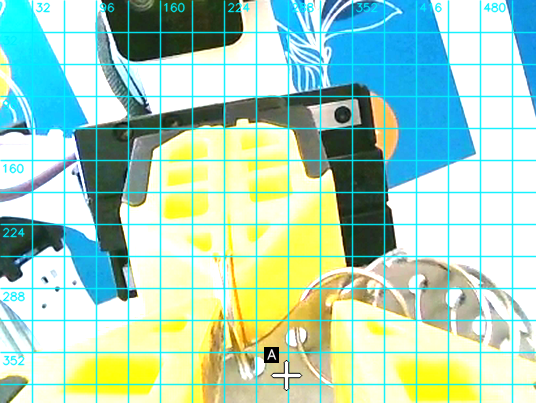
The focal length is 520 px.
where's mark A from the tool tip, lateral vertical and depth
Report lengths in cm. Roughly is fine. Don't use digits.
Right: zero centimetres, down: one centimetre and back: zero centimetres.

